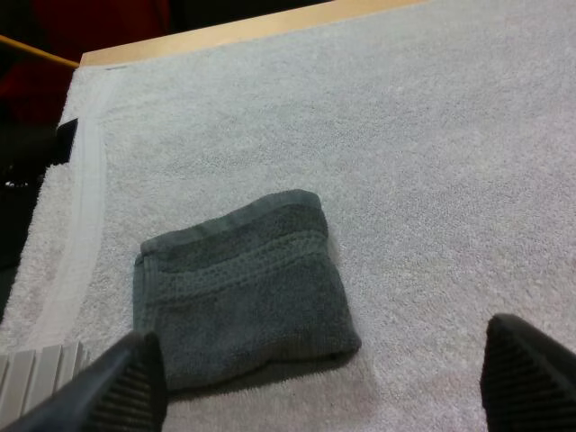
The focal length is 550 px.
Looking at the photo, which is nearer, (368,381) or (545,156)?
(368,381)

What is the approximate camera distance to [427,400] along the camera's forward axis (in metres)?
0.315

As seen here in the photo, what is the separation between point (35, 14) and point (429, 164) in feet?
3.499

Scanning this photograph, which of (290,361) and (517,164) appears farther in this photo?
(517,164)

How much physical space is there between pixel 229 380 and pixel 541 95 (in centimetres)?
35.1

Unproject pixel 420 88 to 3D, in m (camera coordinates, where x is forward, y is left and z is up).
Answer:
(0.509, -0.112, 0.127)

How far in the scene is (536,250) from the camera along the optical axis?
14.59 inches

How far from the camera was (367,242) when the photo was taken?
39.9cm

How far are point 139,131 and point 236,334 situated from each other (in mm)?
281

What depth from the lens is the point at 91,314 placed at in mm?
397

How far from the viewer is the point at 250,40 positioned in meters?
0.623

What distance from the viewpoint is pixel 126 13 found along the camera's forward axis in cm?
114.3

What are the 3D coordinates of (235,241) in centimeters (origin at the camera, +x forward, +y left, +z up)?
(39.6, 4.7, -1.1)

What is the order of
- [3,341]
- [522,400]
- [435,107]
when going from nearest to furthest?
[522,400] → [3,341] → [435,107]

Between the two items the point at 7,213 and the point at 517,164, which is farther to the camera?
the point at 7,213

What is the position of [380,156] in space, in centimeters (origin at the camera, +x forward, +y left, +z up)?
(45.8, -6.7, 5.8)

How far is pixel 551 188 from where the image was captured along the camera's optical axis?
405 mm

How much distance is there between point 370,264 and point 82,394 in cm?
32.0

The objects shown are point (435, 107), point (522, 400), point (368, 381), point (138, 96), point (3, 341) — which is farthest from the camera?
point (138, 96)

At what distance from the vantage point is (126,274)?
41.8cm

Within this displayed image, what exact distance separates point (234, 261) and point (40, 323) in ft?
0.489

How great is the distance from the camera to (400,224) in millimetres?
406

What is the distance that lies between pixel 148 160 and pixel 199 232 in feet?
0.444
